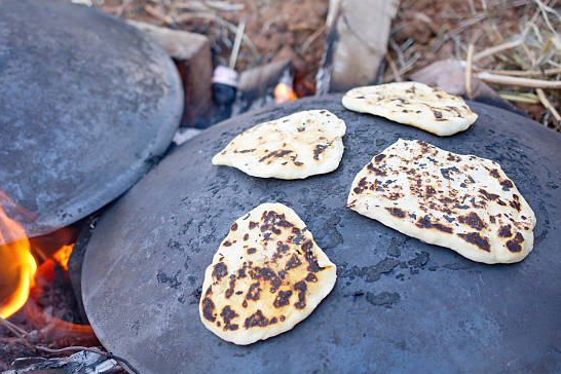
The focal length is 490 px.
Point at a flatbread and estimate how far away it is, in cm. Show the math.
Pixel: (446, 201)
Edge pixels: (362, 171), (532, 232)
Apparent span = √((532 - 362)² + (232 - 171)²) = 181 px
Actual span ≈ 16.5 cm
Distance from the camera = focal length · actual span / apparent span = 490 · 16.5 / 181 = 44.7 cm
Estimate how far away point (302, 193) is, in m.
0.480
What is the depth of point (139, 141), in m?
0.648
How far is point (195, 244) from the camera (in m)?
0.486
